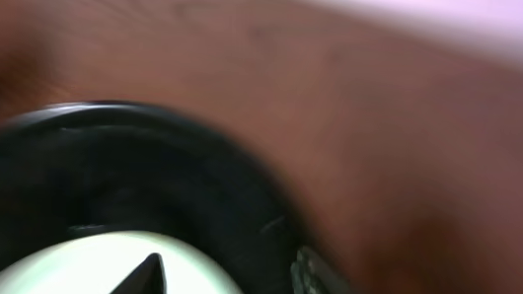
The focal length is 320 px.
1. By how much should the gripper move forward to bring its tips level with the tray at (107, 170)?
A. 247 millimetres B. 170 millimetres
B.
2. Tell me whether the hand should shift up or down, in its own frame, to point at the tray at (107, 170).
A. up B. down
B.
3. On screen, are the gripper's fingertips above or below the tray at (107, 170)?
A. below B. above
A.
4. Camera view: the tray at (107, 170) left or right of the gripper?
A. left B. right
A.
